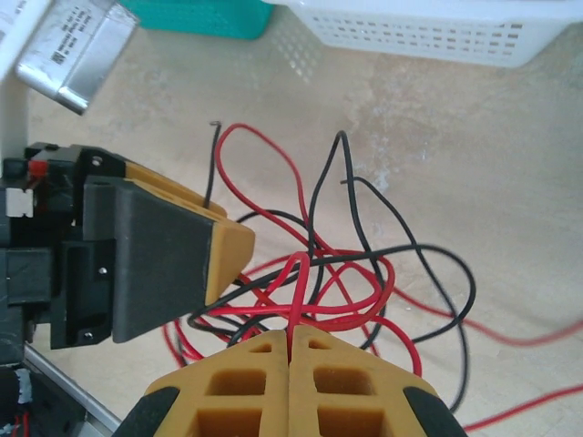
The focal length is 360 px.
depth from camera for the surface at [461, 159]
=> 30.4 centimeters
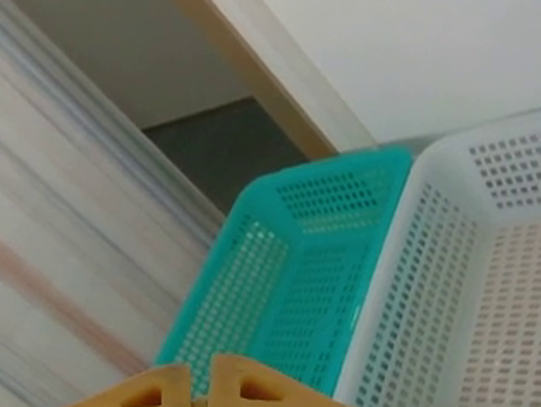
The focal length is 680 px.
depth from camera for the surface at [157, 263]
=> 102.2 centimeters
